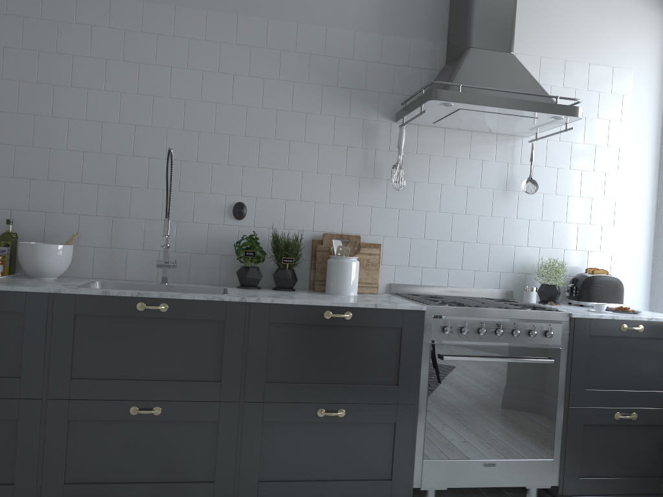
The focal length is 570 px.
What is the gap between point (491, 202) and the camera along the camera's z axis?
3.48m

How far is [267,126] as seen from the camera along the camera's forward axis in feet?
10.5

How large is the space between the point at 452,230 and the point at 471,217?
0.45ft

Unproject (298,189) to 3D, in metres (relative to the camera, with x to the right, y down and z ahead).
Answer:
(-0.19, -0.34, 3.25)

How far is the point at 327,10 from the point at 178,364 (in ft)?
6.91

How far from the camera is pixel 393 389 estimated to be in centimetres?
274

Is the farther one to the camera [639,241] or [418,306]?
[639,241]

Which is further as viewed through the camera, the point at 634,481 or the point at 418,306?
the point at 634,481

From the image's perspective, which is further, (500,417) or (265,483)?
(500,417)

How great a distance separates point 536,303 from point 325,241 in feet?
4.31

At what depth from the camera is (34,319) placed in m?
2.43

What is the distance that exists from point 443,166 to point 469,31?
29.8 inches

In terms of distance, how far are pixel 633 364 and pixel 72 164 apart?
3121 millimetres

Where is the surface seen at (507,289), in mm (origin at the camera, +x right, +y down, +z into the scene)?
(1073, 251, 3505)

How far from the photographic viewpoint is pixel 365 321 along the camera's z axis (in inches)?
106

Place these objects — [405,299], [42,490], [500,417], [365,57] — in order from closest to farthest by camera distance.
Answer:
[42,490]
[500,417]
[405,299]
[365,57]

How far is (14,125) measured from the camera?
2.97 m

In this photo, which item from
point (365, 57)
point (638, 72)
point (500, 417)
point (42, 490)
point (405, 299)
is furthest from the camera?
point (638, 72)

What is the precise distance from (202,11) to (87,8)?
1.94ft

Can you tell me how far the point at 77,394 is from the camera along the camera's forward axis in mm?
2470

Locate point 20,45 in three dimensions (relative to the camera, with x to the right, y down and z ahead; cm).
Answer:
(-161, -105, 297)

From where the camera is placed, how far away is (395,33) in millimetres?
3345

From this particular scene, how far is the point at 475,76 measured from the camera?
2.99m
